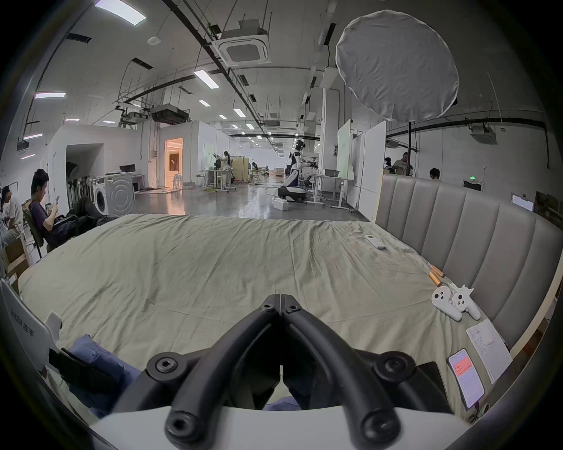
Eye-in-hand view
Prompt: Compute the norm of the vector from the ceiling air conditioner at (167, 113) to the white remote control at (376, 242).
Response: Approximately 302.7 inches

